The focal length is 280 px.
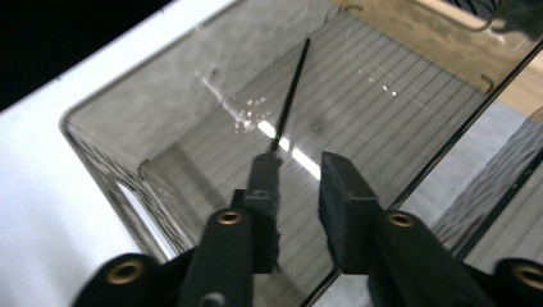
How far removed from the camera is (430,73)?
0.230 m

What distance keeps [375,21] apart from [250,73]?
0.424 ft

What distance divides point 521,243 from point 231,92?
226mm

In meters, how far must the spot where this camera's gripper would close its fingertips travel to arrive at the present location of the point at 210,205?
0.108

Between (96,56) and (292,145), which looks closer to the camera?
(292,145)

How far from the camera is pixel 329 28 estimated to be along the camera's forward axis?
260mm

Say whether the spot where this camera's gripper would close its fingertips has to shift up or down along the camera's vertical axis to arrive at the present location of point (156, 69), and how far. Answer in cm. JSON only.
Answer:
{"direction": "up", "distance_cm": 5.9}

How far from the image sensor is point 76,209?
21.4 centimetres

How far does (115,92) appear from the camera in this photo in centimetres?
16.3

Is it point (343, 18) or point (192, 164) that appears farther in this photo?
point (343, 18)

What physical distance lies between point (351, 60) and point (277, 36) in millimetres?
68

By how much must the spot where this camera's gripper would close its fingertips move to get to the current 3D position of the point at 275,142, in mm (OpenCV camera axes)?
(-5, -15, 105)

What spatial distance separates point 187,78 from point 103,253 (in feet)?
0.455

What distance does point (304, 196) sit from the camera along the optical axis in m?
0.197

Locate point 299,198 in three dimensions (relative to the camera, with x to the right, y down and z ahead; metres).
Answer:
(0.020, 0.032, 0.197)

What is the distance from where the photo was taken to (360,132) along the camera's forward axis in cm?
21.4

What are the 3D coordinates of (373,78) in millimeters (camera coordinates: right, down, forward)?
(86, -63, 233)

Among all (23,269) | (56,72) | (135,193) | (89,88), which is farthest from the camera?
(56,72)

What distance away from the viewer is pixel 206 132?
0.227 m

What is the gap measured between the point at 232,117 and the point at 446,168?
0.539ft

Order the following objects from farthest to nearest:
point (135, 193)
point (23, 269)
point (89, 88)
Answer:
point (89, 88), point (23, 269), point (135, 193)

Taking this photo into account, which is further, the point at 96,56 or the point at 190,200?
the point at 96,56

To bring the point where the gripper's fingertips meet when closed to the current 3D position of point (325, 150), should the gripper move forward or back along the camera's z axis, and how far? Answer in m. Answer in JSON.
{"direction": "forward", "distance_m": 0.099}

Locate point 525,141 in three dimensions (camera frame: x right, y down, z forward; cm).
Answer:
(17.9, -0.9, 19.5)

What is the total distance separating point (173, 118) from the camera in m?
0.211

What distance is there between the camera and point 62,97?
0.262 meters

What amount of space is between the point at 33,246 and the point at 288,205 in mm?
192
